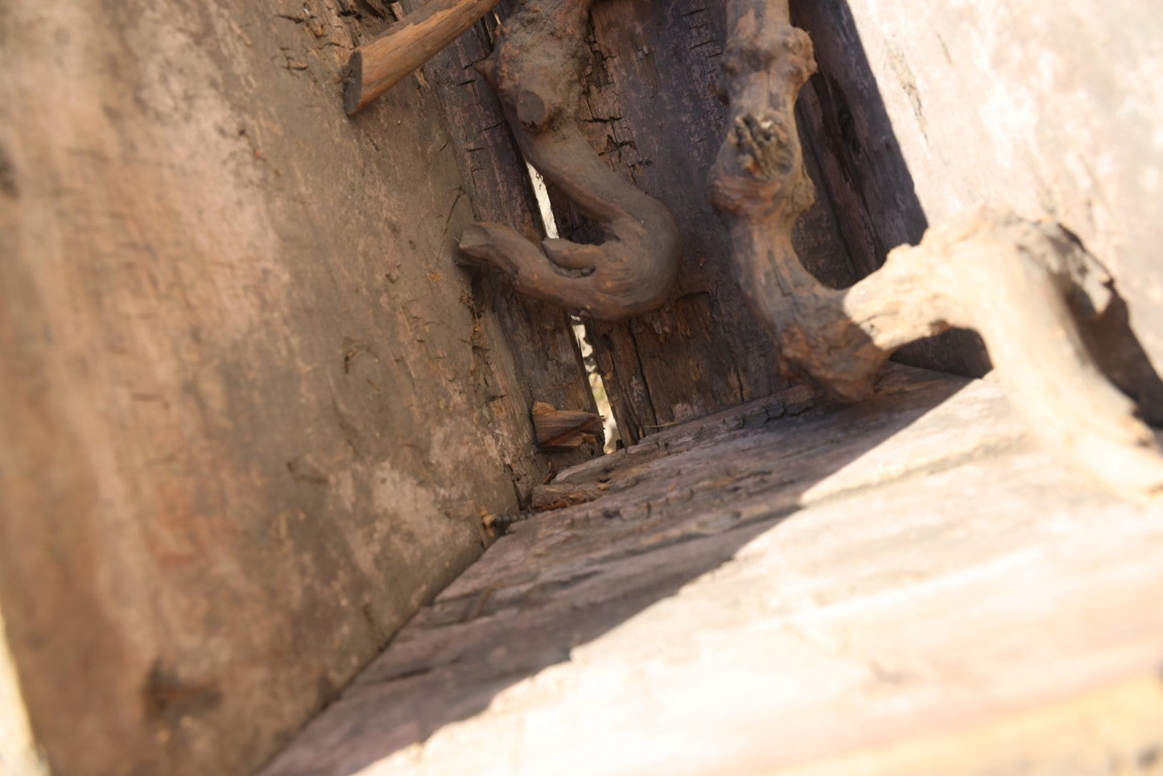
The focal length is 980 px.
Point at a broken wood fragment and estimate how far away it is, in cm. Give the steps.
Location: (564, 427)
Edge pixels: (533, 423), (600, 431)
Span in pixels = √((600 - 533)² + (431 - 423)²) = 67 px
True span ≈ 4.0 cm
Distance = focal length · true span / span in pixels = 980 · 4.0 / 67 = 58.5 cm
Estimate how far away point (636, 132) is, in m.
0.60
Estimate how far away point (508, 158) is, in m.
0.61
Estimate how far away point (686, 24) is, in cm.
59.5
